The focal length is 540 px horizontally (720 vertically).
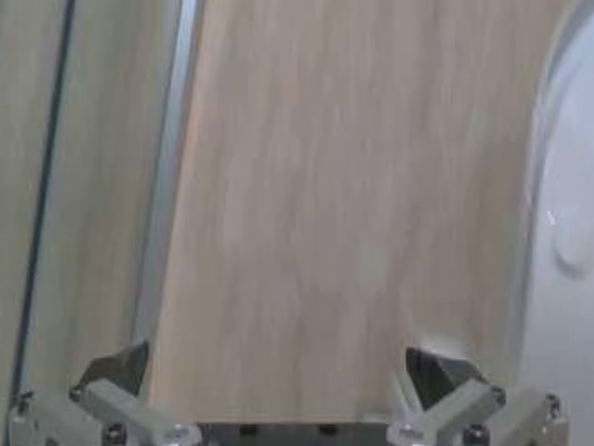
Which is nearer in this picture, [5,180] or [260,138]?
[5,180]

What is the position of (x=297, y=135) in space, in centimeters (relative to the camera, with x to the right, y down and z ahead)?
(-0.3, -11.1, 90.4)

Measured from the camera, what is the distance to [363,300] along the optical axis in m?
0.898

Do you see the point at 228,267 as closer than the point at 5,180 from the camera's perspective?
No

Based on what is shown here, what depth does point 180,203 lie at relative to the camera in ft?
2.966

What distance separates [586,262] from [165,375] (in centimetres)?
64.6

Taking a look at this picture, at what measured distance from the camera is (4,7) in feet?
1.372

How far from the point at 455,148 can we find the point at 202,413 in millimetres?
528

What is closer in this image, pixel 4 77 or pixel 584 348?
pixel 4 77

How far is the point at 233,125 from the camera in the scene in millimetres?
909

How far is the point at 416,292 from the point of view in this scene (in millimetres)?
896

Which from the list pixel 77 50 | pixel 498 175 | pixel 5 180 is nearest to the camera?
pixel 5 180

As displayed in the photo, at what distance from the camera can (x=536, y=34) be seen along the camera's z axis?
89.1cm

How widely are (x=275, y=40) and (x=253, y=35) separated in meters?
0.038

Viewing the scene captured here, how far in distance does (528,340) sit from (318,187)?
1.446 feet

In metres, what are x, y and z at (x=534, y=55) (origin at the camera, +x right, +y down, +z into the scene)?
(0.379, -0.202, 0.882)

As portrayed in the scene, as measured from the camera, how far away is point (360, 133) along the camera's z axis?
899 mm

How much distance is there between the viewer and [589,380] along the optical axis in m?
0.513

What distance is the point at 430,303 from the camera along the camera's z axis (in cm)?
89.4

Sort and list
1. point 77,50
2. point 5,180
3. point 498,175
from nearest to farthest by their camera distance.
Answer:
point 5,180 → point 77,50 → point 498,175

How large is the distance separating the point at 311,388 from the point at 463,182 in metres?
0.353

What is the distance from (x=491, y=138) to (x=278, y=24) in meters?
0.377

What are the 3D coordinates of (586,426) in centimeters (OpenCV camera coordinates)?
(26.4, 14.0, 51.9)
